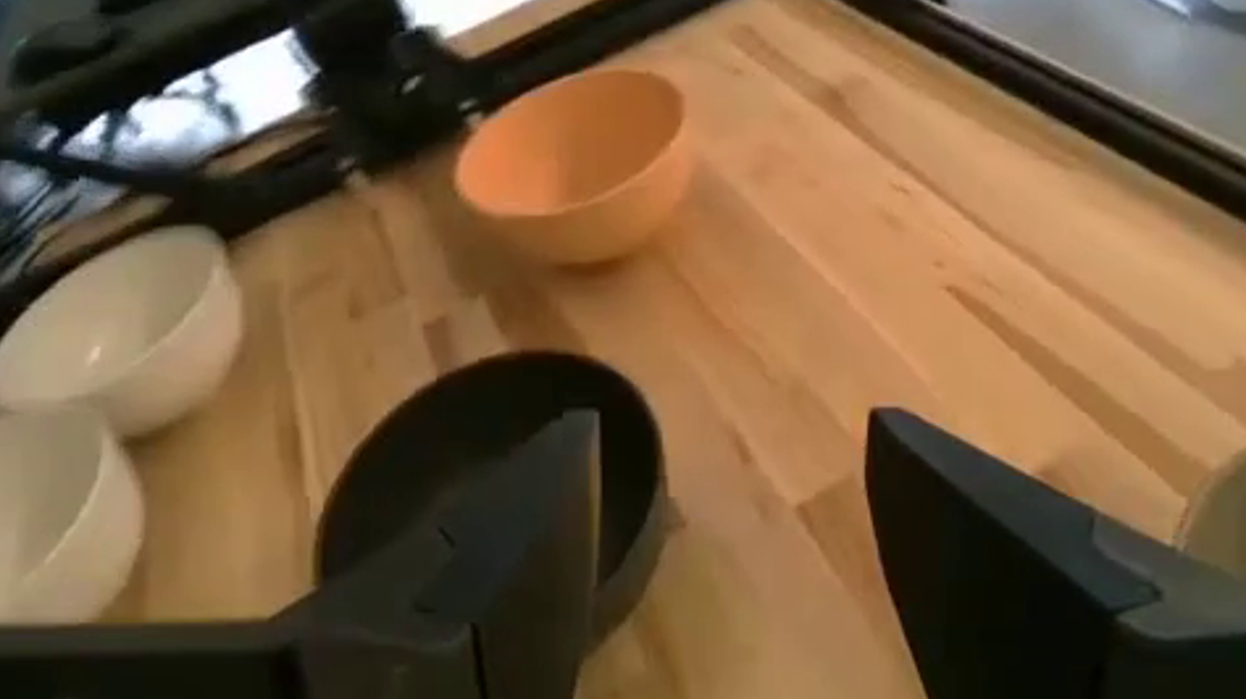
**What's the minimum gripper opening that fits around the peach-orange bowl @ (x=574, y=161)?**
14.8cm.

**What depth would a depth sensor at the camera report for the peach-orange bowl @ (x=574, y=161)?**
59.2cm.

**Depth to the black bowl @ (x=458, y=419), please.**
41.5cm.

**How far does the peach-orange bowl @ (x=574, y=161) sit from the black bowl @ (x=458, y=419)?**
23.7cm.

